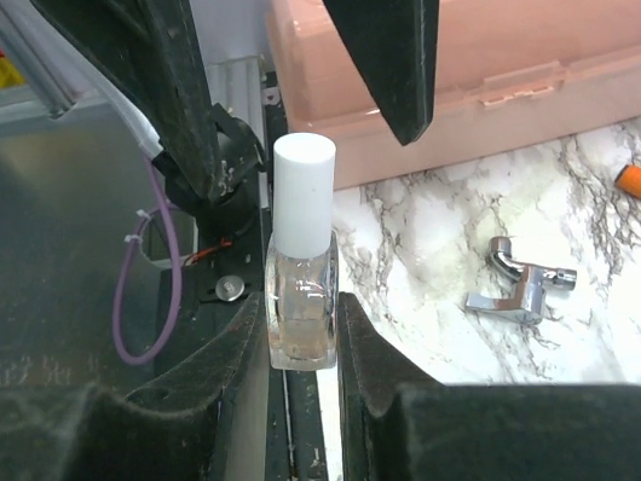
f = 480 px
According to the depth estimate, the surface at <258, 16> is 64 centimeters from the camera.
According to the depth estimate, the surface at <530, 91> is 44 centimeters from the camera.
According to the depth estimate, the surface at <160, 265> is 52 centimeters from the camera.
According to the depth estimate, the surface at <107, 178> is 60 centimeters from the camera.
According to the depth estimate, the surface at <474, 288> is 46 centimeters from the camera.
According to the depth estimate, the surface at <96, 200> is 58 centimeters from the camera.
